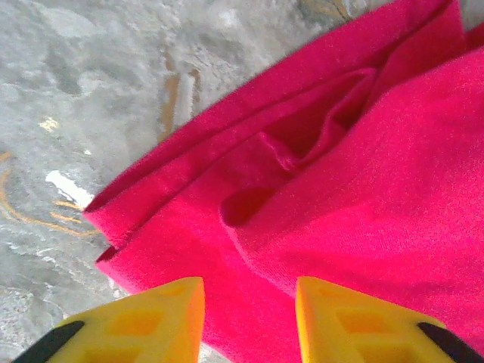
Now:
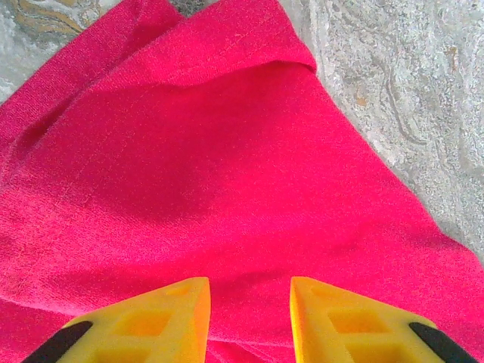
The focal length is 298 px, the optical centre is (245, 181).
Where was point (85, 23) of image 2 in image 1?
[353, 10]
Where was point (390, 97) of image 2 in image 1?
out of view
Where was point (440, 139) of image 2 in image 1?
out of view
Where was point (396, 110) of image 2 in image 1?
out of view
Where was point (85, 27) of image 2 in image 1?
[351, 14]
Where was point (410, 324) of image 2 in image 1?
on the gripper
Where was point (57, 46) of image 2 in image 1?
[322, 28]
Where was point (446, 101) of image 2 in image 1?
out of view
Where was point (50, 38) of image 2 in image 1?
[319, 19]
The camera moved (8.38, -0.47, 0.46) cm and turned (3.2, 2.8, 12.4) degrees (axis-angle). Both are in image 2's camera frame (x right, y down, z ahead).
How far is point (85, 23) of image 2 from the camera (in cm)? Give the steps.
In image 1: (353, 10)
Lens distortion: small
With the camera's turn undone = (353, 10) rotated by (-3.2, -2.8, -12.4) degrees = (298, 17)
Parallax in x = 298 − 85 = 213 px
Pixels from centre = 298 − 245 = 53 px
Depth = (focal length × move right − pixels from centre × move ahead) ÷ parallax = (298 × 8.38 − 53 × 0.46) ÷ 213 = (2497.24 − 24.38) ÷ 213 = 2472.86 ÷ 213 = 11.6 cm
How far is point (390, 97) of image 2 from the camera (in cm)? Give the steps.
In image 1: out of view, so can't triangulate
Depth ≈ 16.1 cm
